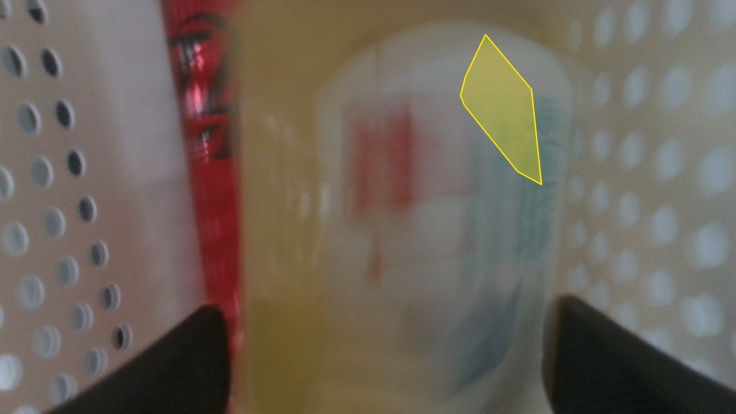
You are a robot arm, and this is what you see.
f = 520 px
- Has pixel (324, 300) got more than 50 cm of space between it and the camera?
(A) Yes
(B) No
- (B) No
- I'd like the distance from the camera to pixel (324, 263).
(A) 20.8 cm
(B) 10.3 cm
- (A) 20.8 cm
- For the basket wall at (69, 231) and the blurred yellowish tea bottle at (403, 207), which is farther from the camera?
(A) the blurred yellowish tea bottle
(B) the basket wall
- (A) the blurred yellowish tea bottle
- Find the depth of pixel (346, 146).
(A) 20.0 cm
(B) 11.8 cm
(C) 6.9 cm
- (A) 20.0 cm
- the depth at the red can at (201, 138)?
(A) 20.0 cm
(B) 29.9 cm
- (A) 20.0 cm
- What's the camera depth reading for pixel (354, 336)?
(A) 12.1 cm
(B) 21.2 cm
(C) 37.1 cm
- (B) 21.2 cm
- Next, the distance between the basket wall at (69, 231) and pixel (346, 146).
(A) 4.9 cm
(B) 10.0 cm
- (B) 10.0 cm
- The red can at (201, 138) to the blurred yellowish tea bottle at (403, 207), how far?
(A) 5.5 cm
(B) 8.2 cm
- (B) 8.2 cm
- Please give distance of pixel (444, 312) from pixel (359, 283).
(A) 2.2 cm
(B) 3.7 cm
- (B) 3.7 cm
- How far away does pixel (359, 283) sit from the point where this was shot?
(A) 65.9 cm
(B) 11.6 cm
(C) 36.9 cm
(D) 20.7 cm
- (D) 20.7 cm
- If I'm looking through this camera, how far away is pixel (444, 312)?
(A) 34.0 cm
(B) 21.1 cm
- (B) 21.1 cm
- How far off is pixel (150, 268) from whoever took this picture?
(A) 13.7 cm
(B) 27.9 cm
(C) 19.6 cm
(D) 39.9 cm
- (C) 19.6 cm
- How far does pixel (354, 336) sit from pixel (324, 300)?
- 1.9 cm
